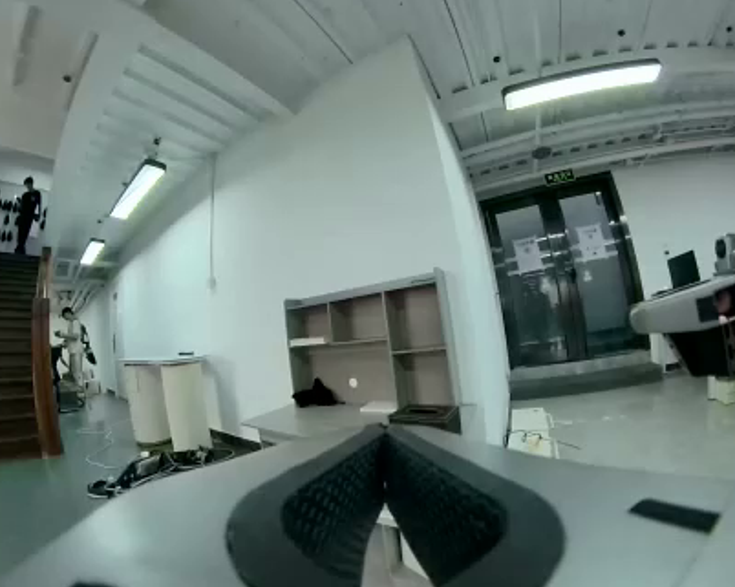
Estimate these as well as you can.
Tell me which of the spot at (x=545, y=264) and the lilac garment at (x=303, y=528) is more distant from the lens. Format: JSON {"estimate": null}
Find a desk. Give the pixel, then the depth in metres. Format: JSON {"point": [330, 417], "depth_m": 1.25}
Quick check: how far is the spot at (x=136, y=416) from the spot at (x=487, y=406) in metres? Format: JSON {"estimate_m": 2.73}
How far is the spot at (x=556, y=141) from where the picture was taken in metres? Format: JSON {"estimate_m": 2.22}
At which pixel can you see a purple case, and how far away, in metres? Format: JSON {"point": null, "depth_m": null}
